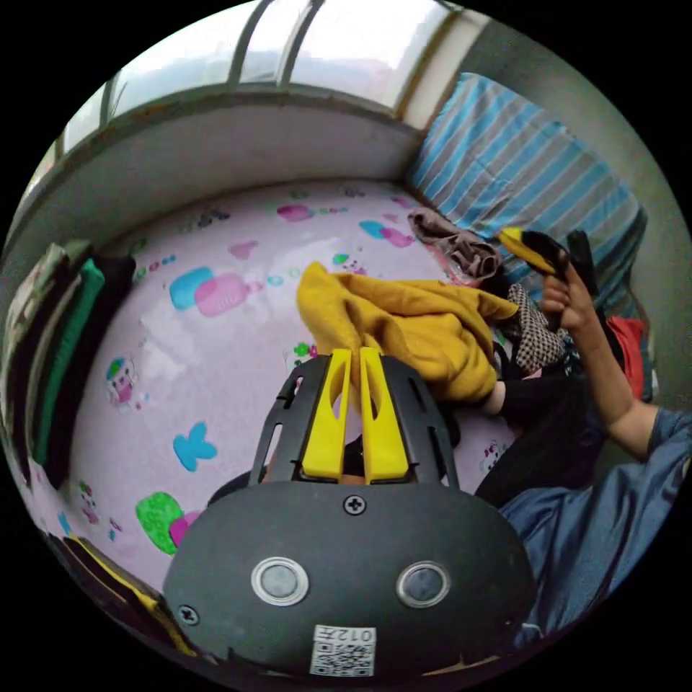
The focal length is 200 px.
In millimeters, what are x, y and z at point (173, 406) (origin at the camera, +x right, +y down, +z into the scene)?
(-352, 109, 308)

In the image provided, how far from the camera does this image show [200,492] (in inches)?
10.17

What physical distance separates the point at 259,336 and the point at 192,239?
1.581 feet

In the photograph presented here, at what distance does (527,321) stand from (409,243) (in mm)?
561

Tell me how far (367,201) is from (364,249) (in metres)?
0.43

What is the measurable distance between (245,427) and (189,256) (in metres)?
0.54

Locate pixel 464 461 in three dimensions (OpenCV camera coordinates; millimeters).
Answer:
(284, 265, 404)

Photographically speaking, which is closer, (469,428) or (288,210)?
(469,428)

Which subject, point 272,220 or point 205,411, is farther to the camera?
point 272,220

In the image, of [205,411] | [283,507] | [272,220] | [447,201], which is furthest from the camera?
[447,201]

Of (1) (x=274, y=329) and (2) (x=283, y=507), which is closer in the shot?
(2) (x=283, y=507)

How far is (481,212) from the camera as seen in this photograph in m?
0.74

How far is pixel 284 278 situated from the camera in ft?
1.62

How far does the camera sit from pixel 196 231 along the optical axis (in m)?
0.52

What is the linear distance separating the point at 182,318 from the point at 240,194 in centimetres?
68.1

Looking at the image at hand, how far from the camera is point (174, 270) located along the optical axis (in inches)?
17.01

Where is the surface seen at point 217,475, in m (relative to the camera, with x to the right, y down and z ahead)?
(-0.238, 0.223, 0.283)

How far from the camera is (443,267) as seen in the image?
71.8cm

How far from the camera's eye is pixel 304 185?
2.547ft

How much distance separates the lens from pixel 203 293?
423 millimetres

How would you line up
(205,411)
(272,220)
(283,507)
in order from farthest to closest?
(272,220) → (205,411) → (283,507)

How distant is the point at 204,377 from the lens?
34.9 cm

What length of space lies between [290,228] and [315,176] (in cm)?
54.2
